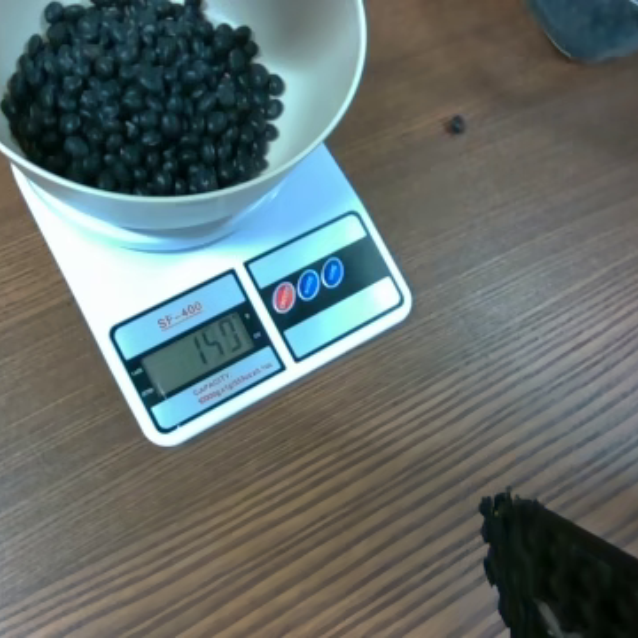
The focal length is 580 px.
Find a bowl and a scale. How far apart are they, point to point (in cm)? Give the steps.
Bowl: at (309, 29), depth: about 26.6 cm
Scale: at (225, 303), depth: about 27.9 cm
Gap across the image: about 13.3 cm
Depth gap = 27.9 - 26.6 = 1.3 cm
Distance = sqrt(gap across the image^2 + depth gap^2) = sqrt(13.3^2 + 1.3^2) = 13.4 cm
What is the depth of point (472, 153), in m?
0.344
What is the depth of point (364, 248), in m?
0.295
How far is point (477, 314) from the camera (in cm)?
31.6
